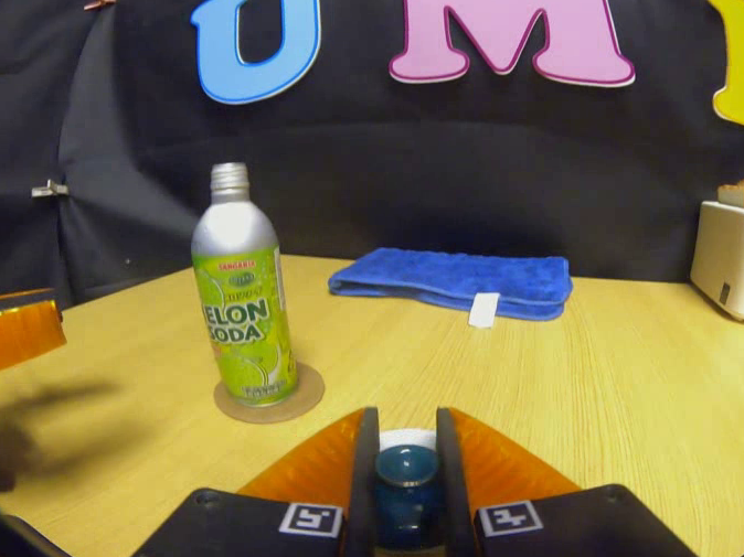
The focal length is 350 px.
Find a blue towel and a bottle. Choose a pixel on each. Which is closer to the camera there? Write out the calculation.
Blue towel: at (434, 277), depth ≈ 53.3 cm
Bottle: at (233, 236), depth ≈ 20.7 cm
Depths: 20.7 < 53.3
Answer: bottle
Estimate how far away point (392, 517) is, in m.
0.084
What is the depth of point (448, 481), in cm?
8.6
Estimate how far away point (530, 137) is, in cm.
49.1
